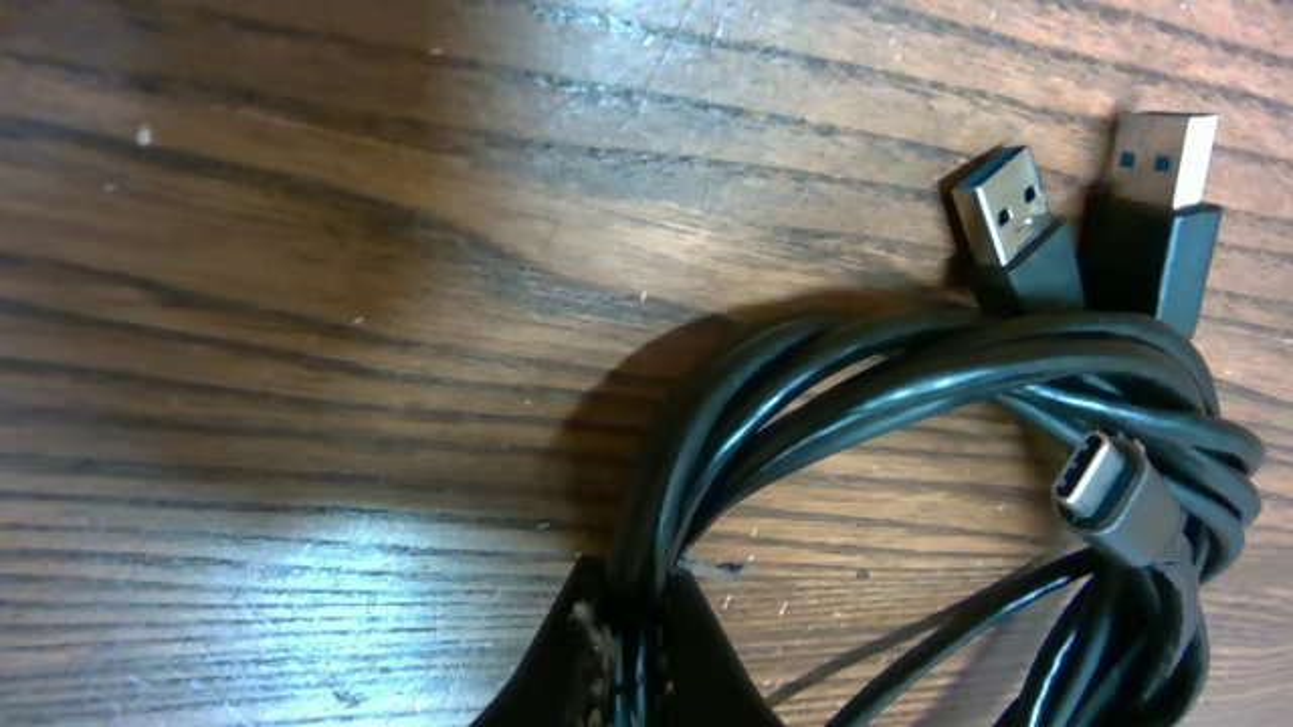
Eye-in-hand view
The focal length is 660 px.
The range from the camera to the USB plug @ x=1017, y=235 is 9 centimeters.
